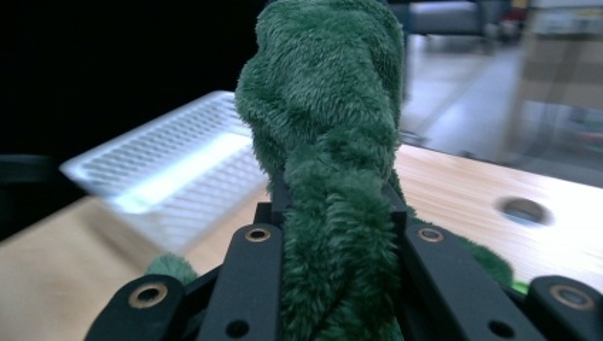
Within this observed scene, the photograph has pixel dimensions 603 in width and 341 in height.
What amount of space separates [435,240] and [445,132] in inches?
72.23

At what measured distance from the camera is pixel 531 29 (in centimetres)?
106.3

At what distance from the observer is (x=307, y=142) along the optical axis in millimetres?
91

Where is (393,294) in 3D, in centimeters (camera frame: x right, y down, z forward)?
(2.2, 2.9, 7.1)

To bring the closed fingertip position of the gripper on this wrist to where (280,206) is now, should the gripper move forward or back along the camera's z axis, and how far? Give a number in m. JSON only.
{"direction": "back", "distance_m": 0.031}

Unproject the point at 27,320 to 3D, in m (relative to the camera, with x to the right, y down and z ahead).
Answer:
(-0.290, 0.159, 0.327)

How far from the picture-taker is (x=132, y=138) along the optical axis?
18.79 inches

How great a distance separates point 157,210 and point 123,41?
0.399 meters

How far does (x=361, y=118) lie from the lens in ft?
0.275

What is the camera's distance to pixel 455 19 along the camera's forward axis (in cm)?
216.7

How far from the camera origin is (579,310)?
0.053m

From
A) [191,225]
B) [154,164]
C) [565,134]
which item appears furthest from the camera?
[565,134]

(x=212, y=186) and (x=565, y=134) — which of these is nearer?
(x=212, y=186)

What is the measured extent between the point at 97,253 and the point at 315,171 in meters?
0.431

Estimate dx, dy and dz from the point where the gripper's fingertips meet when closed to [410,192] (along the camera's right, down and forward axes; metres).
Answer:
(0.138, 0.020, 0.298)

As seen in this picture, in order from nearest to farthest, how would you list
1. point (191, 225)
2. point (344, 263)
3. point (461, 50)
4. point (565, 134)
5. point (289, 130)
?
point (344, 263) < point (289, 130) < point (191, 225) < point (565, 134) < point (461, 50)

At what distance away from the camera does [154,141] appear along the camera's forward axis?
19.88 inches

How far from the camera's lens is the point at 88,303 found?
0.334 metres

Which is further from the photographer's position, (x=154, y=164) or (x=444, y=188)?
(x=154, y=164)

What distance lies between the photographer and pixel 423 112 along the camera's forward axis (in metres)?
1.964

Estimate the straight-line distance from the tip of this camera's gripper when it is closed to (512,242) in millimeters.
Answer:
307

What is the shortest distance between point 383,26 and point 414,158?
40.9 cm

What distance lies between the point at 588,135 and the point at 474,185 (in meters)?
1.614

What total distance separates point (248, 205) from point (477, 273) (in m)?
0.392

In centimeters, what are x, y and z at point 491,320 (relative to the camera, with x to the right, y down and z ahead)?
(3.0, 2.4, 4.8)

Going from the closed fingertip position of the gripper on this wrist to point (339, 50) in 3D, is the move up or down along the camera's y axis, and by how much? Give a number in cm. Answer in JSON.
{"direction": "up", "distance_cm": 4.2}

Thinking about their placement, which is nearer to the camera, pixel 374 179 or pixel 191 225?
pixel 374 179
